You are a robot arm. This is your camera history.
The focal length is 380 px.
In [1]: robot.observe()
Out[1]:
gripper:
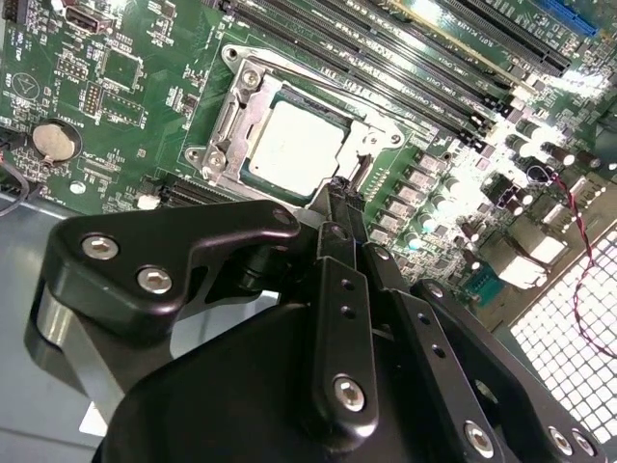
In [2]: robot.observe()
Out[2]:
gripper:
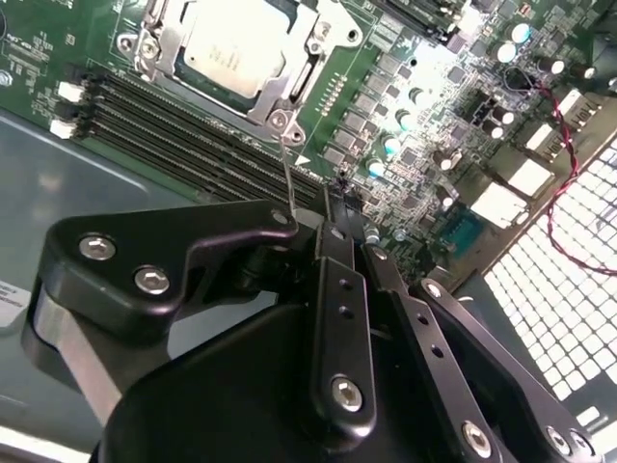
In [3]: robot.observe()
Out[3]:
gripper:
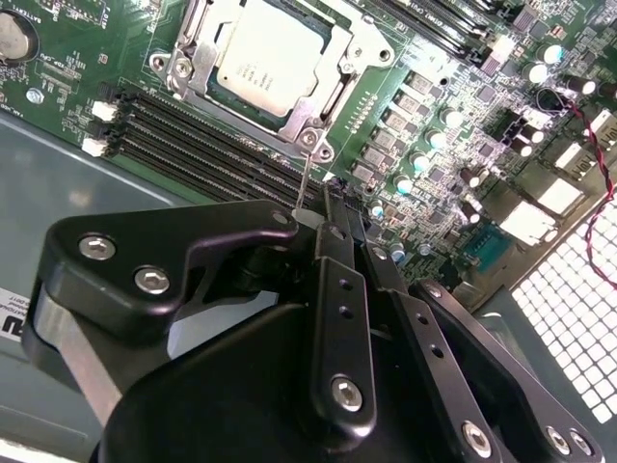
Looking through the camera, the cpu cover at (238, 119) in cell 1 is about 191 mm away.
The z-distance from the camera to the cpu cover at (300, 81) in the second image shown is 186 mm.
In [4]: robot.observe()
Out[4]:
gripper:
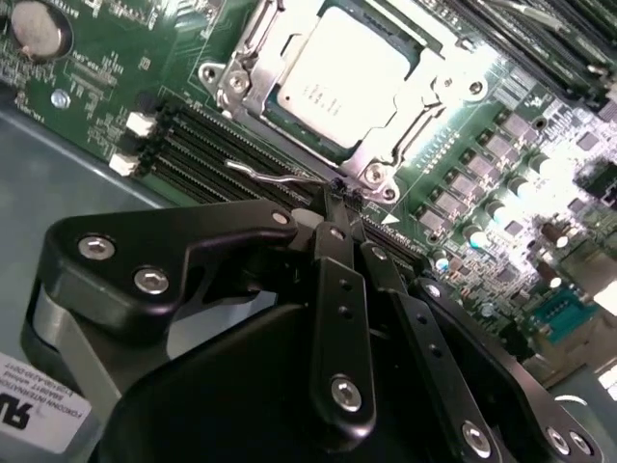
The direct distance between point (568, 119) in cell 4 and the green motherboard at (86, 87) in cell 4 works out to 207 mm.
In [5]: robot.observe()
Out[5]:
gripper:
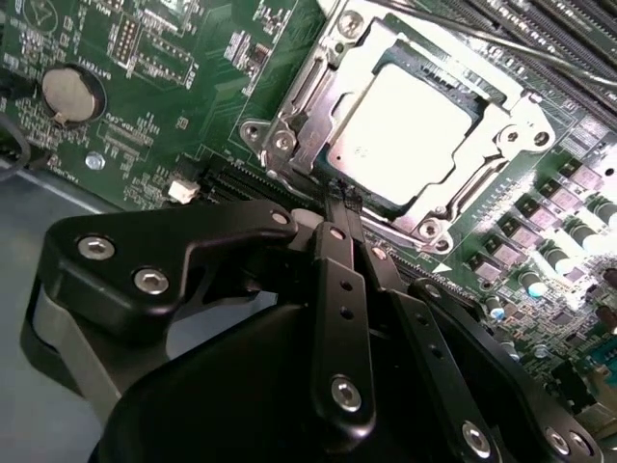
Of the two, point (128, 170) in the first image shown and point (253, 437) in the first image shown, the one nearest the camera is point (253, 437) in the first image shown.
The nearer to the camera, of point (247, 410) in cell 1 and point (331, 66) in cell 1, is point (247, 410) in cell 1.
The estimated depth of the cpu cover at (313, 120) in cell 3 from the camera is 194 mm.
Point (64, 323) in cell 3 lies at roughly 69 mm from the camera.
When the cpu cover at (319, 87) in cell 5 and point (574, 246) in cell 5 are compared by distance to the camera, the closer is the cpu cover at (319, 87) in cell 5.
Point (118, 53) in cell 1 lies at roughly 179 mm from the camera.
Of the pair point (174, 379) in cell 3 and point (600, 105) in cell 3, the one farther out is point (600, 105) in cell 3.
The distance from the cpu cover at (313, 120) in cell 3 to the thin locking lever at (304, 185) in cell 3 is 35 mm.
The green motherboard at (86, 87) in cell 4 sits 166 mm from the camera.
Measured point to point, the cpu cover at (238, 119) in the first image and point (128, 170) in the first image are 70 mm apart.
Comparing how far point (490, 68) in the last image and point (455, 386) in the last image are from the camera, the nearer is point (455, 386) in the last image.
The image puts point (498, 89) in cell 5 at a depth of 133 mm.
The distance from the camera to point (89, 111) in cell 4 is 170 mm.
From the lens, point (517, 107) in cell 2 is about 191 mm away.
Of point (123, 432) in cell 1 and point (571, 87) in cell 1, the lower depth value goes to point (123, 432) in cell 1.
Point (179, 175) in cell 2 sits 215 mm from the camera.
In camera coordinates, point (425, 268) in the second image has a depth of 220 mm.
